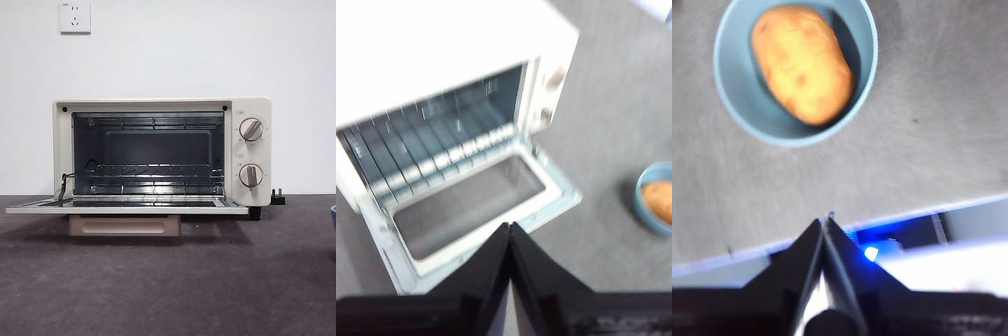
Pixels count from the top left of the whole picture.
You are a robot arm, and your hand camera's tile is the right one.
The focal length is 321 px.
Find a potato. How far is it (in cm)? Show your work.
Location: (802, 63)
Edges: (764, 80), (840, 47)
Apparent span = sqrt((840 - 764)^2 + (80 - 47)^2) = 83 px
True span: about 5.9 cm
Distance from the camera = focal length * true span / apparent span = 321 * 5.9 / 83 = 22.8 cm
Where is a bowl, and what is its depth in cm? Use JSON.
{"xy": [735, 86], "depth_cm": 24.8}
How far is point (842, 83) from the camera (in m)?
0.226
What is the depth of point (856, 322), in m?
0.074
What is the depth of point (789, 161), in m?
0.288
